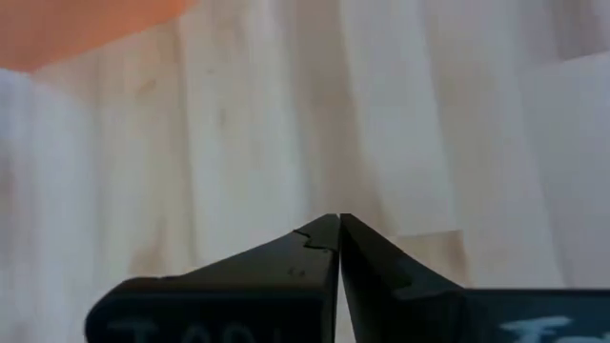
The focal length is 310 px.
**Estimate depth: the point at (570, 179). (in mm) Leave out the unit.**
153

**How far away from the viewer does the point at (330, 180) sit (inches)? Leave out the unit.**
7.1

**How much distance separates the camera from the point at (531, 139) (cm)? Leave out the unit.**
15.8

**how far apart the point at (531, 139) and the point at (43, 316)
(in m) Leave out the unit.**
0.329

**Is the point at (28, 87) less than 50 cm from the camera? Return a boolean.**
True

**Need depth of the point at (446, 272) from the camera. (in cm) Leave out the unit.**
16.2

